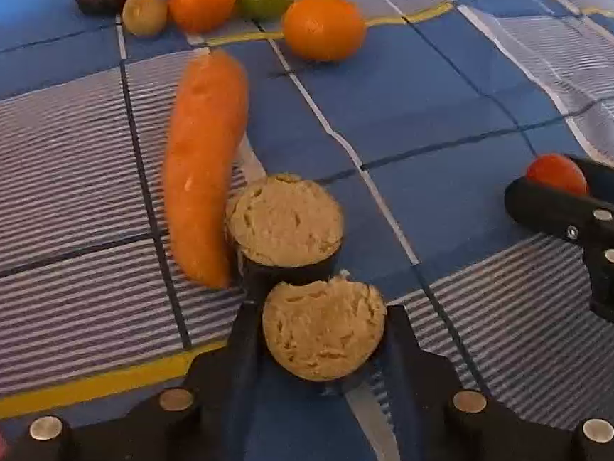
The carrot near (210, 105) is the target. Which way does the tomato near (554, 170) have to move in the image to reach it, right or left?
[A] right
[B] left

[B]

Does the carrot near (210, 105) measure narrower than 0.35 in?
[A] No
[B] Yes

[A]

